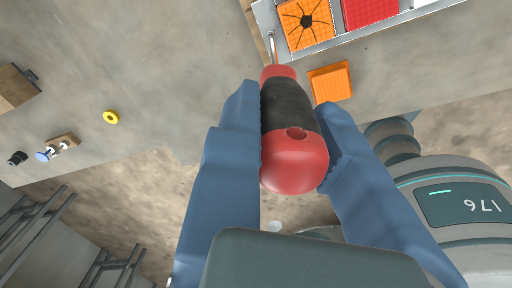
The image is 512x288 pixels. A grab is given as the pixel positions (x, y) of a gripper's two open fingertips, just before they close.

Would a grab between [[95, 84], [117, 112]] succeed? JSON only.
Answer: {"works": false, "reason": "finger_hits_object"}

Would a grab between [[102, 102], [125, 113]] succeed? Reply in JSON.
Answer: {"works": false, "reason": "slips"}

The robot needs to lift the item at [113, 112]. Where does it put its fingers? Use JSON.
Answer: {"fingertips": [[101, 106], [123, 123]]}

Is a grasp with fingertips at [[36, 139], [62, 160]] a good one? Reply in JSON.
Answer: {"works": true}

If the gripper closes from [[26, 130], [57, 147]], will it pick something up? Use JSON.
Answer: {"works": false, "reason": "finger_hits_object"}

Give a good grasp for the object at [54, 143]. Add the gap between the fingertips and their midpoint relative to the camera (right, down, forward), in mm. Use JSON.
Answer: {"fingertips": [[44, 140], [63, 157]], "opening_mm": 59, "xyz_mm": [-515, 13, 621]}

